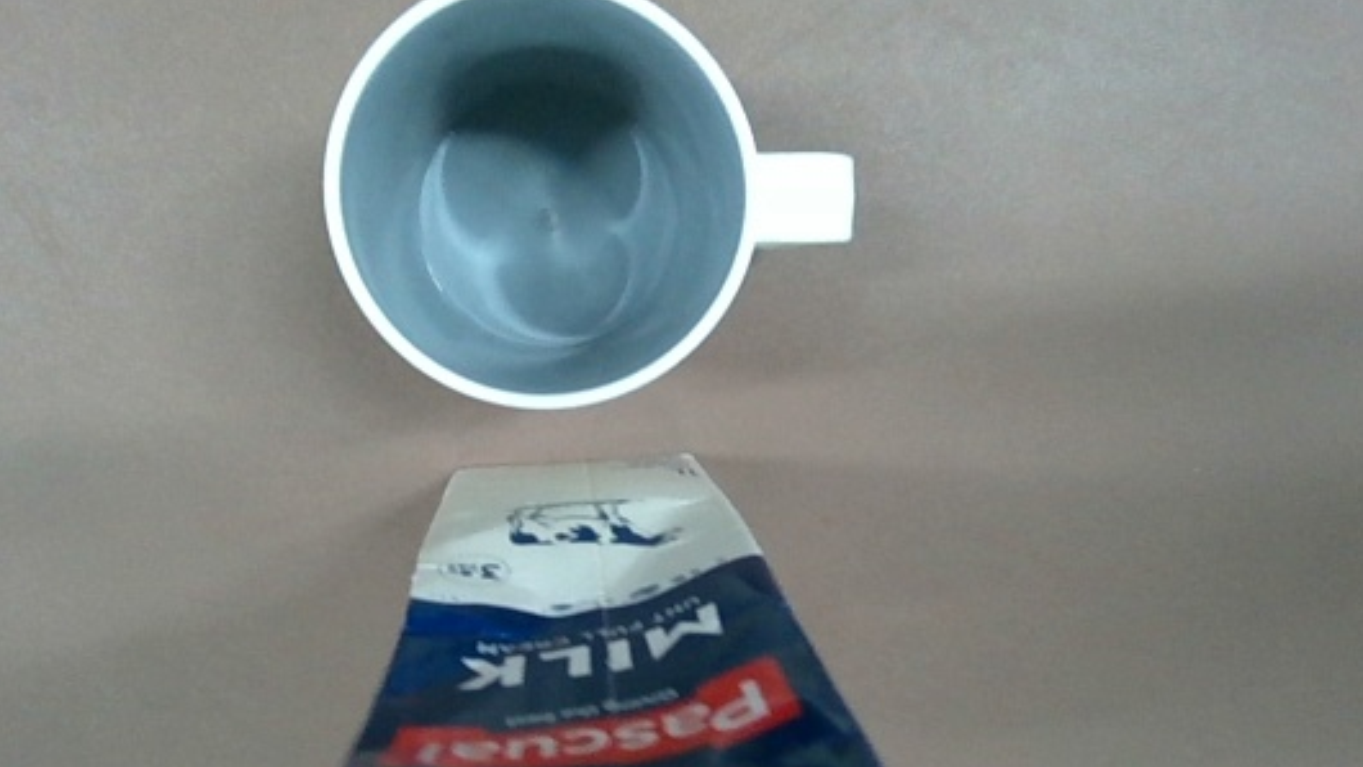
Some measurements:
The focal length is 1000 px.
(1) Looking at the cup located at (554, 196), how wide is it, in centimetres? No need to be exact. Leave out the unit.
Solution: 8
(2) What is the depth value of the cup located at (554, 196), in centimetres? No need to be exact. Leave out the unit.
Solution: 27
